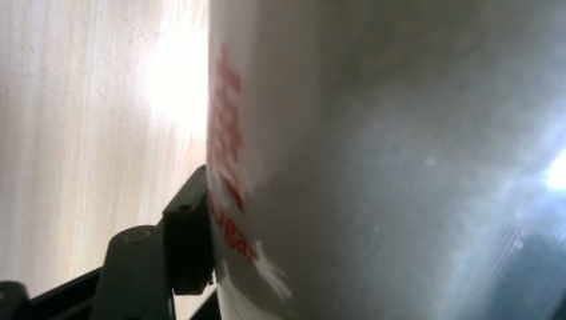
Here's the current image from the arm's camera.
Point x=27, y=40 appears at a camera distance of 12.7 centimetres.
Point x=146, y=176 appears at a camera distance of 23.3 centimetres.
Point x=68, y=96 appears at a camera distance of 15.2 centimetres.
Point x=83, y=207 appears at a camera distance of 17.8 centimetres.
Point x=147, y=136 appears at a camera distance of 22.3 centimetres.
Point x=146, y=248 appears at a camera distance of 6.9 centimetres.
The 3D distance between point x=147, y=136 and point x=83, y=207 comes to 6.8 centimetres.
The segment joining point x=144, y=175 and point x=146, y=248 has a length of 18.1 centimetres.
